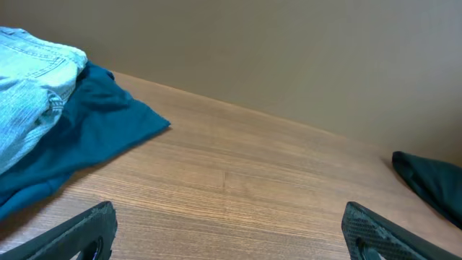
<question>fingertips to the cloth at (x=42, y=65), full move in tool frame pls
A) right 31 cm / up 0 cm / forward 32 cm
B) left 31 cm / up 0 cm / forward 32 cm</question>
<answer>B</answer>
